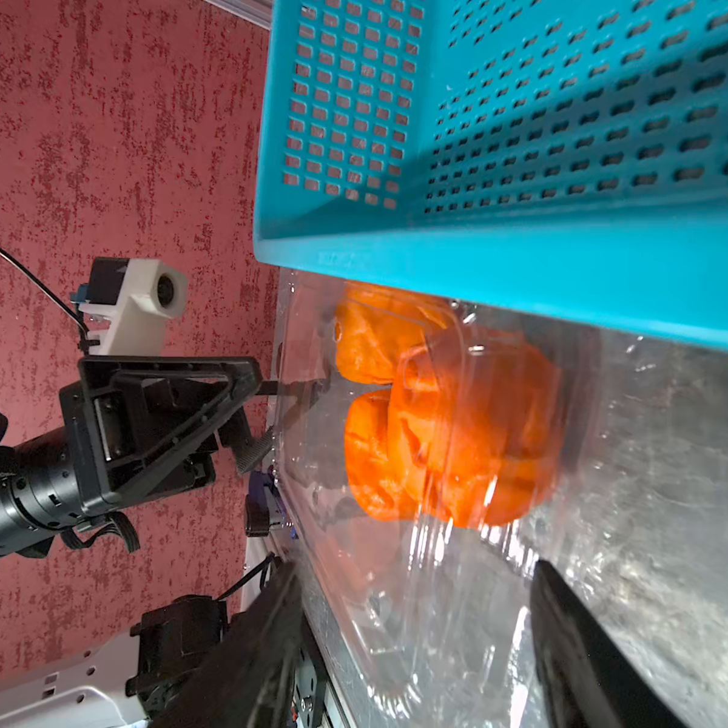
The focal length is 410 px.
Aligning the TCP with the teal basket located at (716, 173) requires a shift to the right.
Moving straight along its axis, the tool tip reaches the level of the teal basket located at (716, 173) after 8.3 centimeters.
